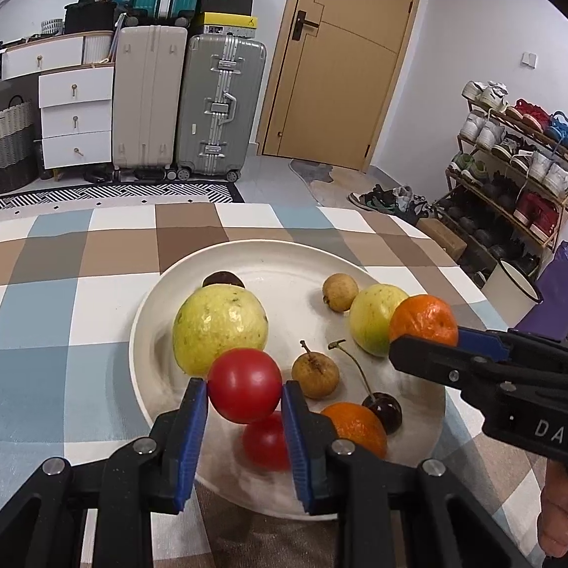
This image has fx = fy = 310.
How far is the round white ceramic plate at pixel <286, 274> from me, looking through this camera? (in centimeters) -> around 24.0 centimeters
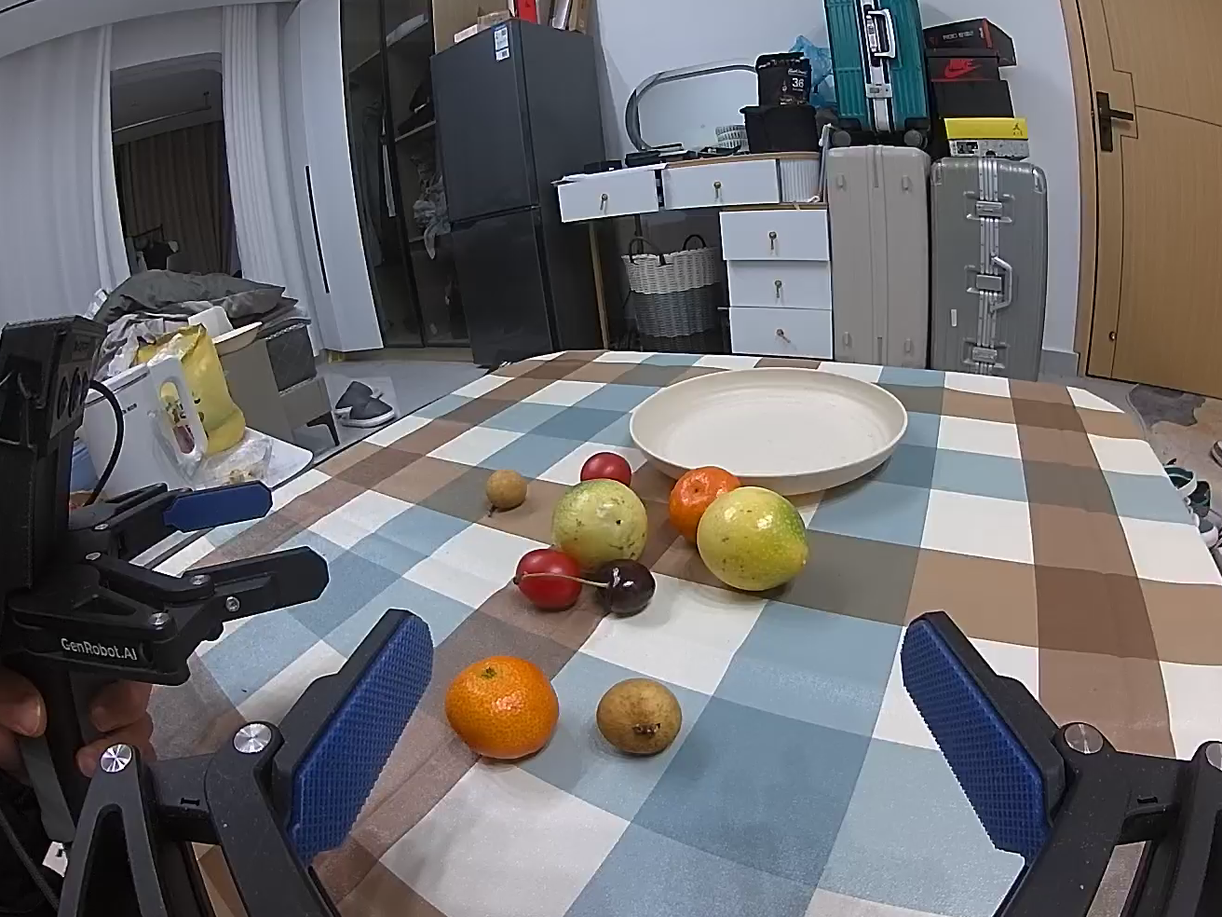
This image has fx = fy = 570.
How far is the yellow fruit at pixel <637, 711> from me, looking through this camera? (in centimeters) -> around 18.1 centimeters
